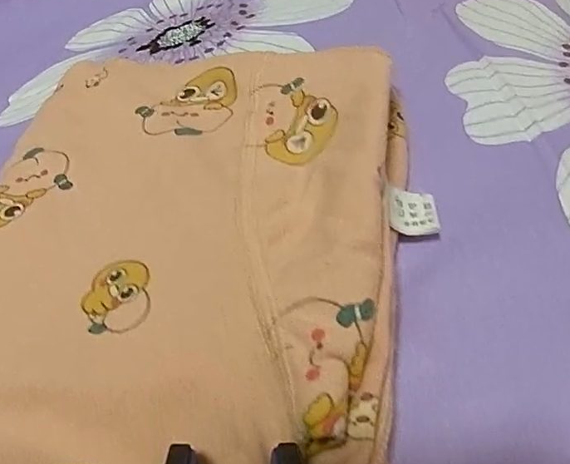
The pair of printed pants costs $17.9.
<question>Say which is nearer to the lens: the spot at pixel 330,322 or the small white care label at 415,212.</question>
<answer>spot at pixel 330,322</answer>
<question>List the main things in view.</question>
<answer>Folded peach garment, white tag, floral purple sheet, dark gripper tips</answer>
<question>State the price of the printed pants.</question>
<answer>The printed pants cost $17.9.</answer>
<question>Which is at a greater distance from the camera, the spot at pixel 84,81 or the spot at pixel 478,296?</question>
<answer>spot at pixel 84,81</answer>
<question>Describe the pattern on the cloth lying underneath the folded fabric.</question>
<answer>It has large white flowers with dark centres on a purple background.</answer>
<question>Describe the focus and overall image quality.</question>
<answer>Slightly soft and grainy</answer>
